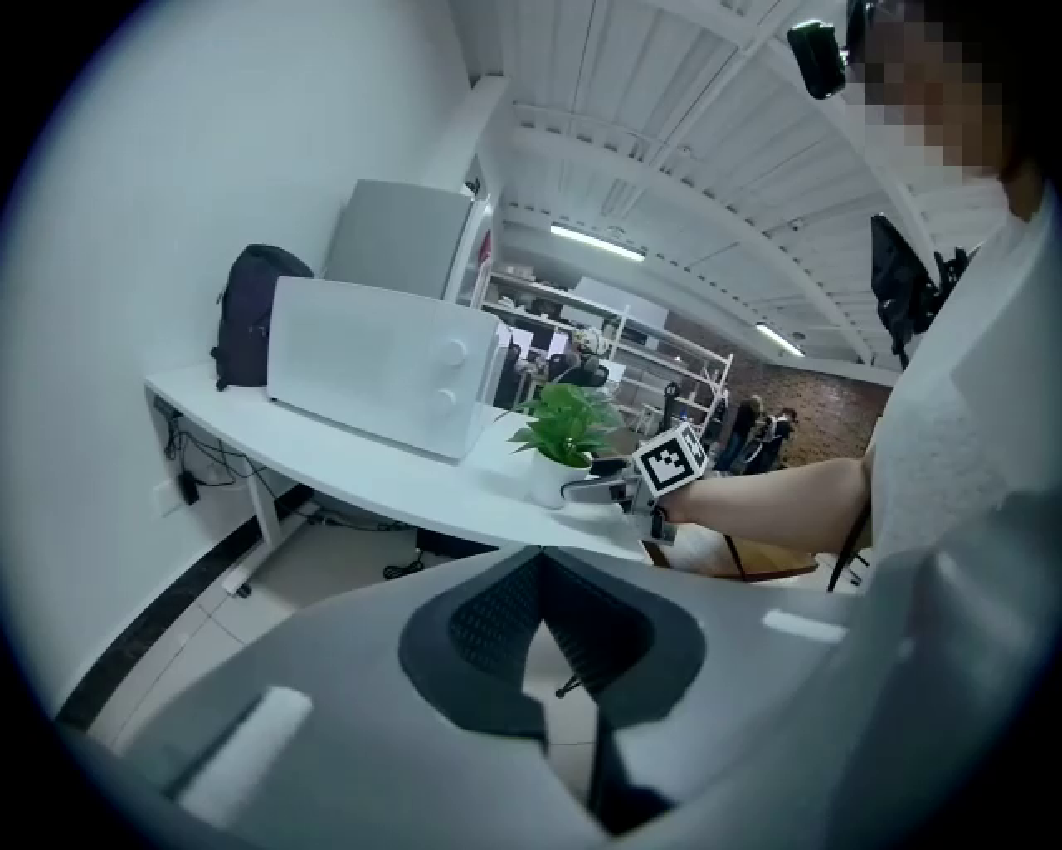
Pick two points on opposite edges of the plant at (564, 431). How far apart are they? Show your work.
Real span ≈ 11.3 cm
Opposite edges: (555, 461), (579, 386)
Span in pixels = √((579 - 555)² + (461 - 386)²) = 79 px
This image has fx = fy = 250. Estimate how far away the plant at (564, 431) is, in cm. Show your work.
Depth = focal length · real span / span in pixels = 250 · 11.3 / 79 = 35.8 cm
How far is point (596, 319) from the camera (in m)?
3.61
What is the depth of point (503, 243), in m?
3.29
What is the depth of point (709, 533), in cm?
49.0
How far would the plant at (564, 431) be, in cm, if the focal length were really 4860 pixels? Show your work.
Depth = focal length · real span / span in pixels = 4860 · 11.3 / 79 = 695.2 cm
